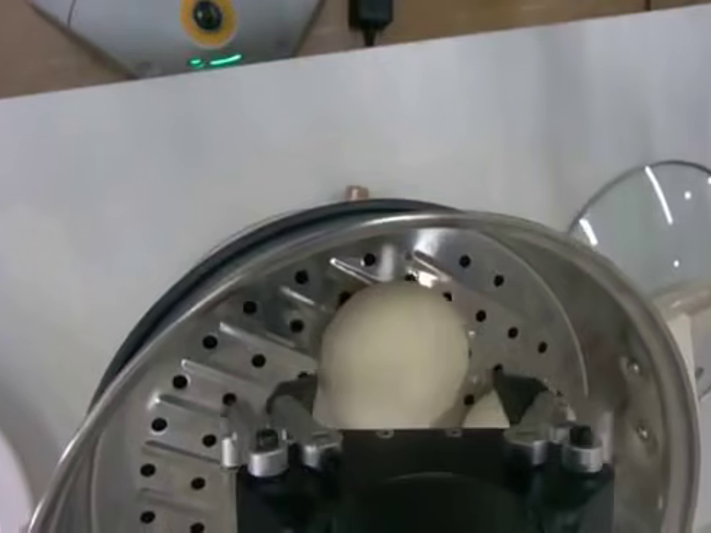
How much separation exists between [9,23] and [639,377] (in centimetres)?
113.9

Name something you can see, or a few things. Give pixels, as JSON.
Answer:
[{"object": "baozi", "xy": [393, 352]}]

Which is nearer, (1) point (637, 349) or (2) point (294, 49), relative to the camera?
(1) point (637, 349)

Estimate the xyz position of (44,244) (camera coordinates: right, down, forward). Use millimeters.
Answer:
(-213, -15, 339)

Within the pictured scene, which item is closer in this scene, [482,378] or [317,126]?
[482,378]

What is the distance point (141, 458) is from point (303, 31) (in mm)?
840

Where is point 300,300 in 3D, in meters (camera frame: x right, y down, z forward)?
(-0.027, 0.017, 0.237)

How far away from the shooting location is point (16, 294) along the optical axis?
0.34 m

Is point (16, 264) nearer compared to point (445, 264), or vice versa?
point (445, 264)

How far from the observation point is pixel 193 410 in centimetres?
23.2

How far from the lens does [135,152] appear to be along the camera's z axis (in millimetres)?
346

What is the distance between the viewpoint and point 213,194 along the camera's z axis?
0.36 metres

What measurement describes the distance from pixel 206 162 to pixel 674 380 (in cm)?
32.7

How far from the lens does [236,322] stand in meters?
0.23

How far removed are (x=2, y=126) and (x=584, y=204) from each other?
1.545 ft

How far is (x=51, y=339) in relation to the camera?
0.35 m

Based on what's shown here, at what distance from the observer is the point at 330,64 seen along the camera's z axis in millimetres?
375

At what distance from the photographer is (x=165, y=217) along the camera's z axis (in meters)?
0.36
